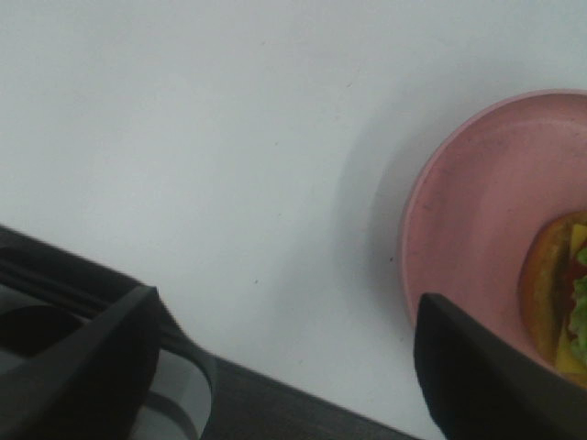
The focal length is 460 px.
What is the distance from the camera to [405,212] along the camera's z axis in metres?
0.262

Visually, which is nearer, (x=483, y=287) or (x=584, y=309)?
(x=584, y=309)

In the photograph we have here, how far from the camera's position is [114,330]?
89 millimetres

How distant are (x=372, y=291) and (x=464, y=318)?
16.9 cm

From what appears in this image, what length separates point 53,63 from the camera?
265 mm

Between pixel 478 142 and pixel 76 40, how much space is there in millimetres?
239

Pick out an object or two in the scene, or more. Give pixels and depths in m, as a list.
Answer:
- round pink plate (459, 238): 0.266 m

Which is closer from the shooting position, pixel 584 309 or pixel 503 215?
pixel 584 309

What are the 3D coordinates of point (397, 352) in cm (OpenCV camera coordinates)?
(6.0, 8.7, 26.7)

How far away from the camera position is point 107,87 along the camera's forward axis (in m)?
0.267

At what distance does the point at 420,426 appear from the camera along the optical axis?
268 mm

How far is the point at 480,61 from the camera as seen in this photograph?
0.943 feet

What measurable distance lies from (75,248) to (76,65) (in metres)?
0.105

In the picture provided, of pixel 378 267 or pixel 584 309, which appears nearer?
pixel 584 309

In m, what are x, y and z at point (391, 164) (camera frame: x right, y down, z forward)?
(0.059, -0.022, 0.276)

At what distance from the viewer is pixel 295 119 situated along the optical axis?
27.2 centimetres

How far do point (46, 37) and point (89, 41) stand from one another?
0.024 m

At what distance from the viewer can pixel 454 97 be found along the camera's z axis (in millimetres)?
284
